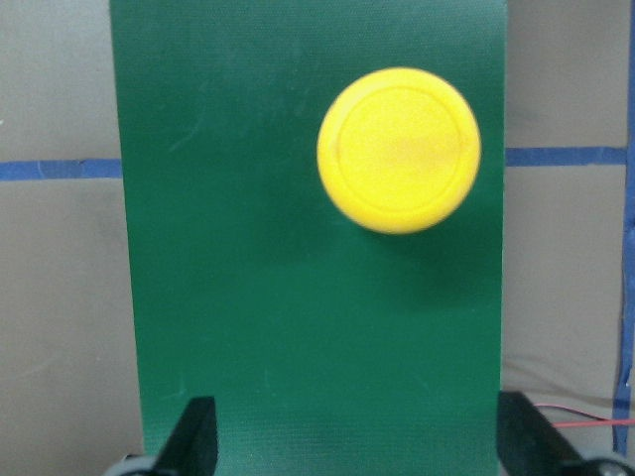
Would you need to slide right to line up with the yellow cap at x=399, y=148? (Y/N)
Y
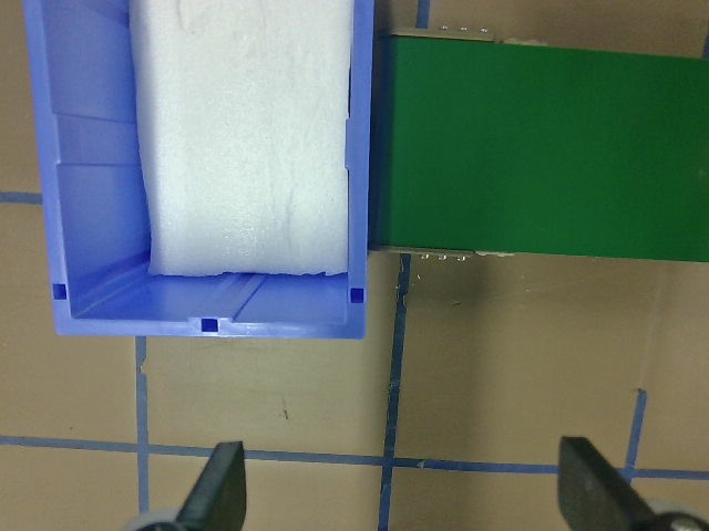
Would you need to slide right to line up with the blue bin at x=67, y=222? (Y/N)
N
